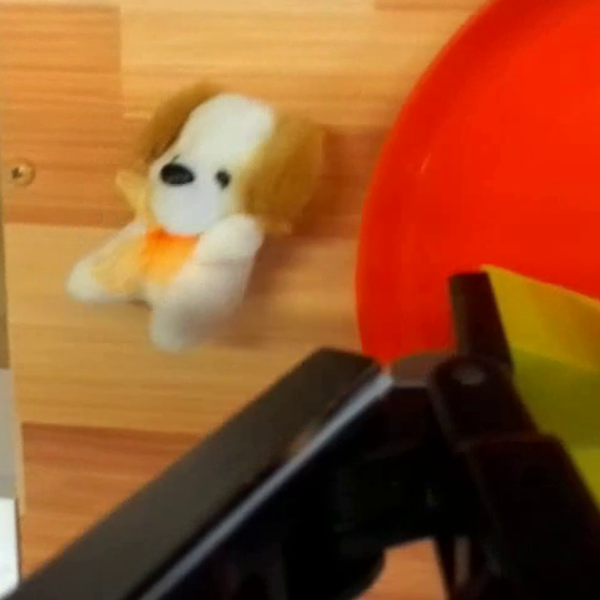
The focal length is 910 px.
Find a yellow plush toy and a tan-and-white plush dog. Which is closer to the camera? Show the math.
Yellow plush toy: pixel (583, 394), depth ~ 15.5 cm
Tan-and-white plush dog: pixel (196, 210), depth ~ 22.0 cm
Depths: 15.5 < 22.0
Answer: yellow plush toy
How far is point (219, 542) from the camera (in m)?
0.092
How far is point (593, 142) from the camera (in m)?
0.235
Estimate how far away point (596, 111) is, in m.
0.233
